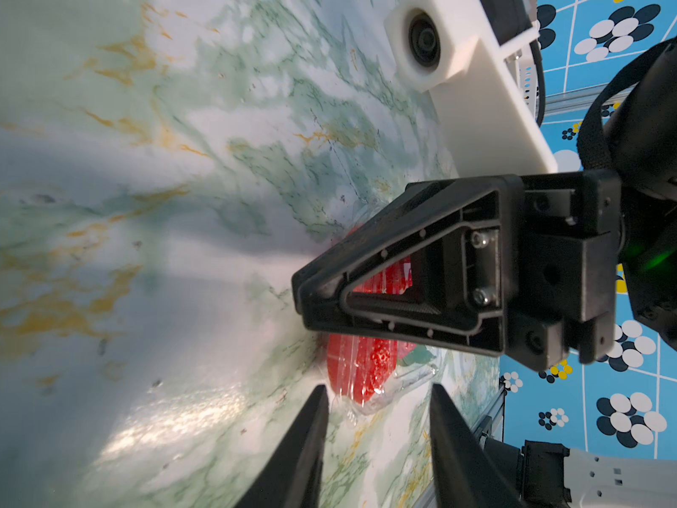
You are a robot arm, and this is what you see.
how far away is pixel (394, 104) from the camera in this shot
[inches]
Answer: approximately 8.8in
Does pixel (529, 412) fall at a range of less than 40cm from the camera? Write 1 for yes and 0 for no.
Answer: 0
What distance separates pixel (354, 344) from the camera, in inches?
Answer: approximately 5.9in
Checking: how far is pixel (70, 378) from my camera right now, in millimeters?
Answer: approximately 91mm
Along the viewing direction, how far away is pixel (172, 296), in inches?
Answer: approximately 4.3in
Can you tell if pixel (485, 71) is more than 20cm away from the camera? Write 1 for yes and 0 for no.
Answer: 0
